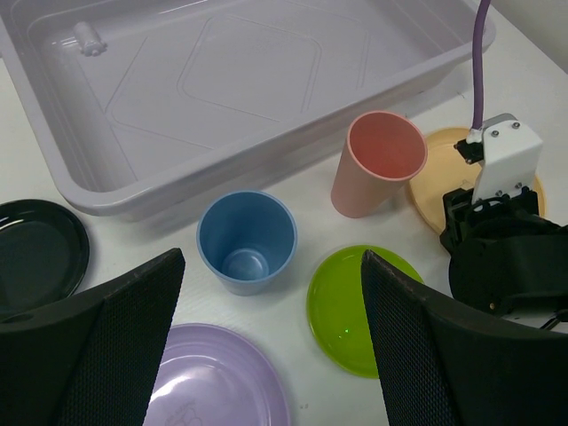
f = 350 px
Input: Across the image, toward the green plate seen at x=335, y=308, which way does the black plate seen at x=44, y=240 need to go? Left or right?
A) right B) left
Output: A
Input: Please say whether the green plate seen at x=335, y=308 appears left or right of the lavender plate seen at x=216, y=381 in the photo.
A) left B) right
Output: B
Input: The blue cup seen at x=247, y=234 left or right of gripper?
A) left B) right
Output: A
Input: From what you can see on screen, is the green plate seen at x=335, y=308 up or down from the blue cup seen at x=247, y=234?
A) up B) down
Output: B
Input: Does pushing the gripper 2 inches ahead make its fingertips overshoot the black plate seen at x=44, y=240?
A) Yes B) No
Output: B
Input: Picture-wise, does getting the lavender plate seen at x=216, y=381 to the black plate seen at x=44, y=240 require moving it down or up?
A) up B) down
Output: A
